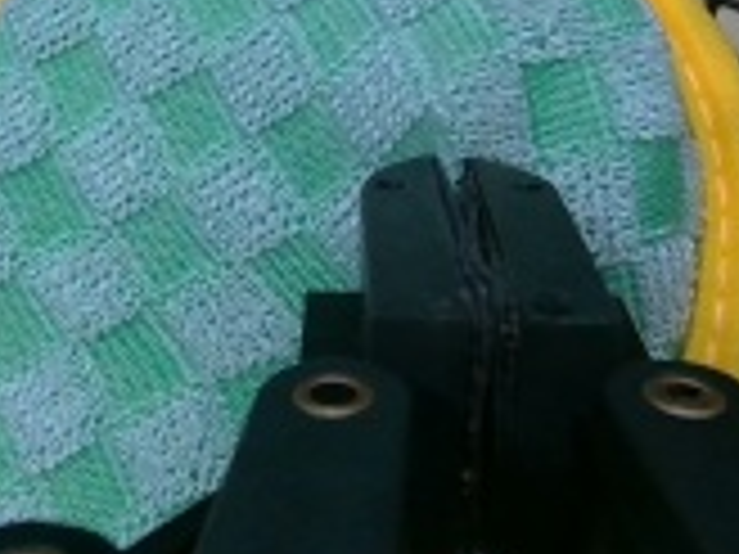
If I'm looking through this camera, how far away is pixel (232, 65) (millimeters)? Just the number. 129
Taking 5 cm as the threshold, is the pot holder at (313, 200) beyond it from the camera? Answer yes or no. Yes
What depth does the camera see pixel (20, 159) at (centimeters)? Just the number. 13.6
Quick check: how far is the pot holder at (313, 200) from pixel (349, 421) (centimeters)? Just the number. 5.5
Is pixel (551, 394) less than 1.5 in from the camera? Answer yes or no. No
